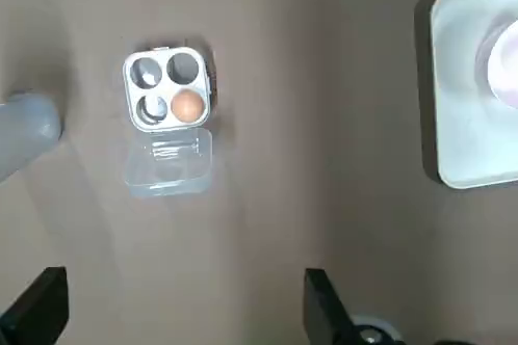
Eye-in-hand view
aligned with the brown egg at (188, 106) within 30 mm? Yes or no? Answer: No.
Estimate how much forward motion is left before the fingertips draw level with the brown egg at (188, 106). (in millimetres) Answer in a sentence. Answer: The remaining forward travel before the fingers are even with the brown egg at (188, 106) is 344 mm.
